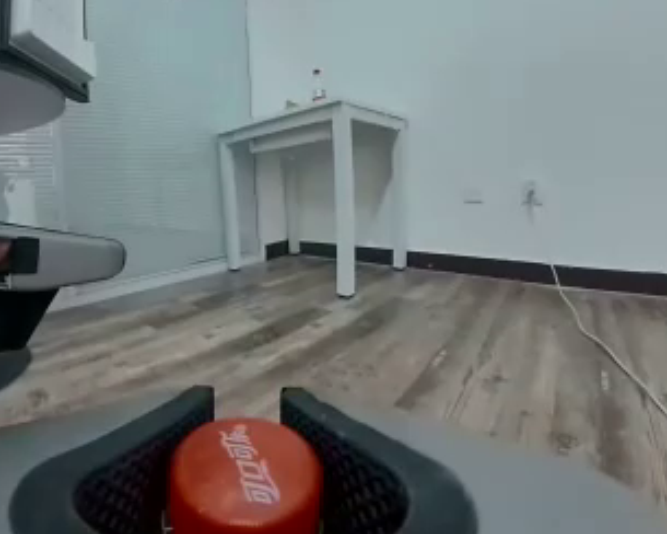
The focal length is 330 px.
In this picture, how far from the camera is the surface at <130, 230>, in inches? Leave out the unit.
51
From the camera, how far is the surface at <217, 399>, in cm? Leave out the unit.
66
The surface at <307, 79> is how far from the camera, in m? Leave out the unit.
1.78
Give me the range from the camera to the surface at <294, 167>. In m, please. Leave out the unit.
2.02
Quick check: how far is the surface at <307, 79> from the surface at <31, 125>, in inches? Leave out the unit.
59
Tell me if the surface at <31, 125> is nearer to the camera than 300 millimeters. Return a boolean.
false
